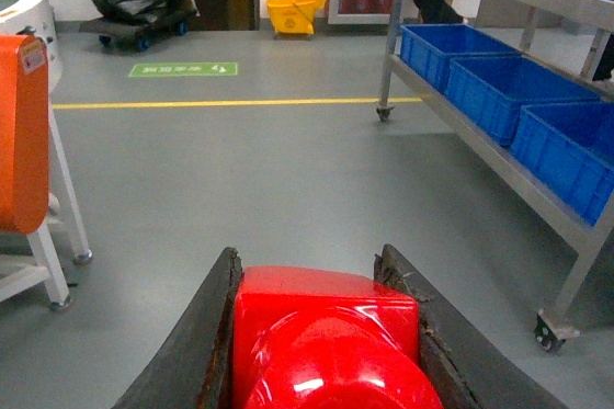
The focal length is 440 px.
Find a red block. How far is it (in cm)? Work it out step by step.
Position in the image: (328, 340)
Edge pixels: (234, 341), (418, 341)
Size in the image = 418 - 234 = 184 px
Real size ≈ 2.9 cm
Depth = focal length · real size / size in the image = 440 · 2.9 / 184 = 6.9 cm
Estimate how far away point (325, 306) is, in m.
0.074
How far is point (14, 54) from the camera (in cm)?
93.3
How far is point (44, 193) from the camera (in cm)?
107.0
